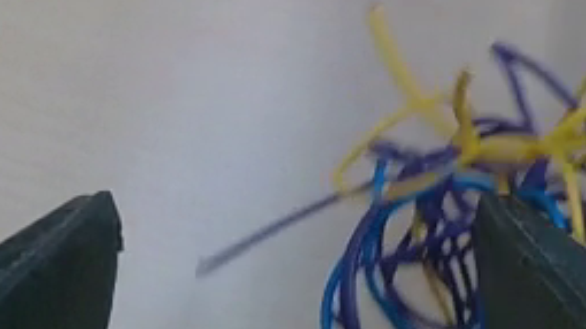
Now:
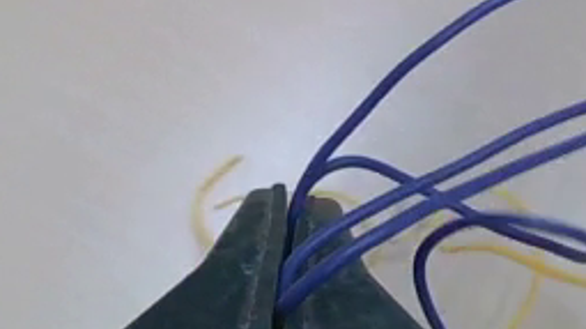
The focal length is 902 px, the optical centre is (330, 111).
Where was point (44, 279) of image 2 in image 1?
out of view
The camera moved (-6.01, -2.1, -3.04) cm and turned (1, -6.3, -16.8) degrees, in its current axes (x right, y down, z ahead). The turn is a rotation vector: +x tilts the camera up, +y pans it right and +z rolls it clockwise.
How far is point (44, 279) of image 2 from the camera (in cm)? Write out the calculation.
In image 1: out of view, so can't triangulate
Depth ≈ 32.3 cm
